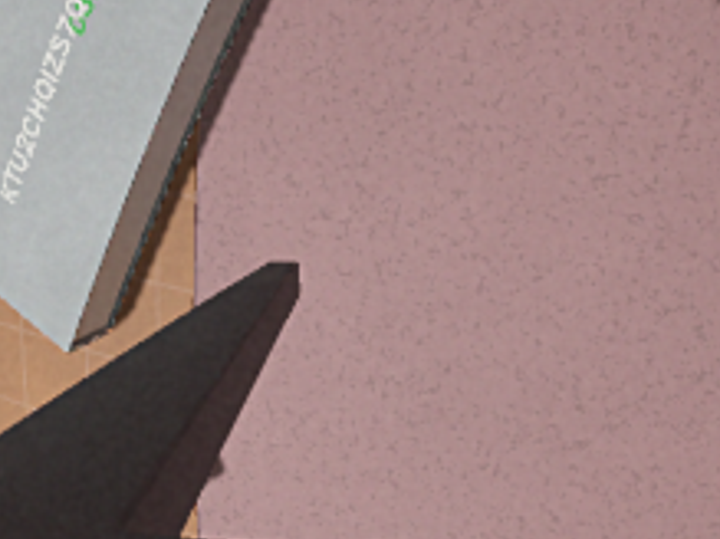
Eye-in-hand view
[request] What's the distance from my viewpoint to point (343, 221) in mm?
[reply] 276 mm
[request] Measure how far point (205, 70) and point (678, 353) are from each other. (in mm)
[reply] 155 mm
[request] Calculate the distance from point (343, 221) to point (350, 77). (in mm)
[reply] 41 mm
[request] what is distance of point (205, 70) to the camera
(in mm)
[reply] 276 mm
